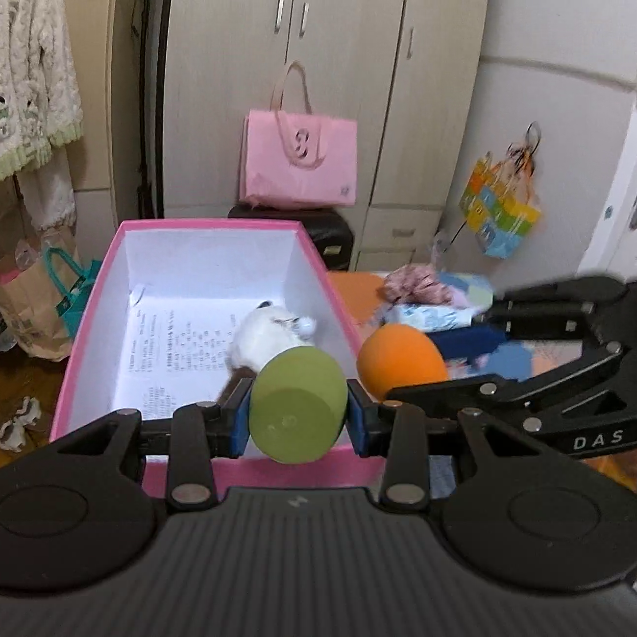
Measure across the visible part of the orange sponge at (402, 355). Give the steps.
True size ~ 3.9 cm
Endpoints: (357, 370), (435, 346)
Size in pixels = sqrt((435 - 357)**2 + (370 - 346)**2) = 82 px
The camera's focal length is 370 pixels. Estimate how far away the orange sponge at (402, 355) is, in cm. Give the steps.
Distance from the camera = focal length * true size / size in pixels = 370 * 3.9 / 82 = 17.6 cm
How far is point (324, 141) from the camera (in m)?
0.95
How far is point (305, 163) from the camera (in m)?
0.95
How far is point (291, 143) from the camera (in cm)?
93.3
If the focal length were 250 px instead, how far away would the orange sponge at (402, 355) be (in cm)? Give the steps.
Distance from the camera = focal length * true size / size in pixels = 250 * 3.9 / 82 = 11.9 cm
